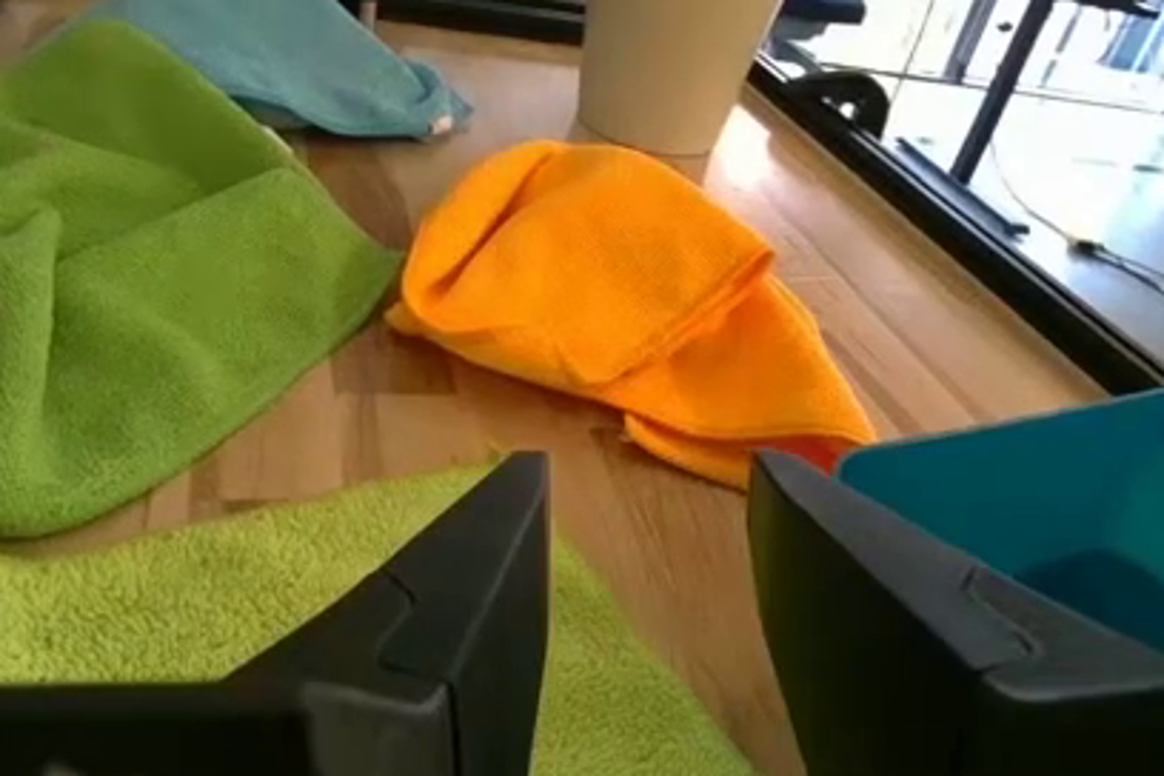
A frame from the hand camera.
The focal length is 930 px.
The orange towel at column 591, row 283 stays where it is. Does the blue bin at column 1142, row 503 need to be moved left or right to reach it?
(1) left
(2) right
(1)
Which vertical direction in the frame gets the blue bin at column 1142, row 503 over to the orange towel at column 591, row 283?
(1) up
(2) down
(1)
